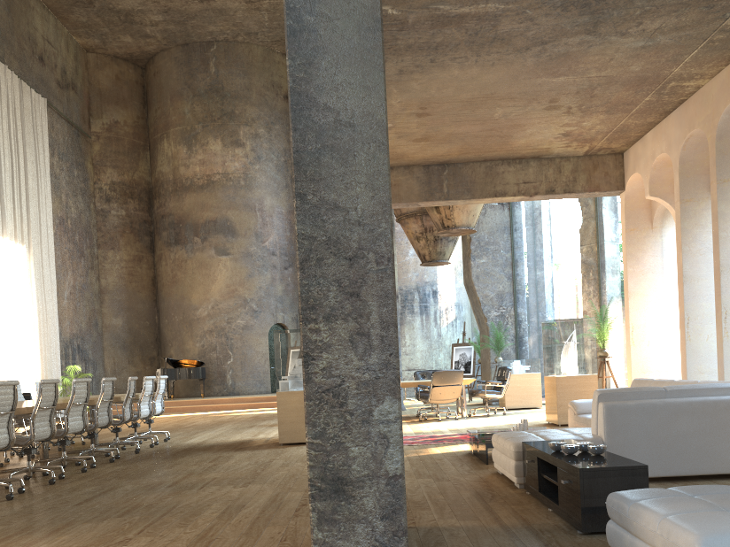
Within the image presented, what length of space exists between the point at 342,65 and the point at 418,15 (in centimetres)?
334

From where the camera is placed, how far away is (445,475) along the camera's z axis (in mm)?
6638

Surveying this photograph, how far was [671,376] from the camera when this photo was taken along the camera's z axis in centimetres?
2608

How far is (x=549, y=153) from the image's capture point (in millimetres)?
11322

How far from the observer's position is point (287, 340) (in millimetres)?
43591

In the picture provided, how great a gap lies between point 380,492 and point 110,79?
25.4m

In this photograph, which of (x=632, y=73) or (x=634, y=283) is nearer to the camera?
(x=632, y=73)

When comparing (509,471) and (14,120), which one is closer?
(509,471)

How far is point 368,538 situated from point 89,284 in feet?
73.3

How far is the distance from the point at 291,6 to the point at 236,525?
9.99 feet

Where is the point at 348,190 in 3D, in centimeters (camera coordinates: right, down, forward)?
(-8, -37, 364)

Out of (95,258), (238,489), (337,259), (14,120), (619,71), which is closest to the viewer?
(337,259)

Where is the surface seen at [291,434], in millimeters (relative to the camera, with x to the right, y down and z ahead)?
(-972, 2130, 10164)

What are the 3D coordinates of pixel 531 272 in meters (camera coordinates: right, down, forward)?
(9.66, -0.01, 45.87)

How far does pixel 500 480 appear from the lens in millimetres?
6240

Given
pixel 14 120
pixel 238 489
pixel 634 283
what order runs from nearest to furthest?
pixel 238 489 → pixel 634 283 → pixel 14 120

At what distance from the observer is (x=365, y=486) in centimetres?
348

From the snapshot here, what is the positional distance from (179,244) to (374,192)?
22.5m

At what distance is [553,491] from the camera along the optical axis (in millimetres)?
5156

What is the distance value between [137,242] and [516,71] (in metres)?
20.2

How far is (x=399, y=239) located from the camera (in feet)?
82.0

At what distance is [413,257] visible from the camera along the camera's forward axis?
2498cm

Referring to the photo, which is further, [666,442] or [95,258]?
[95,258]
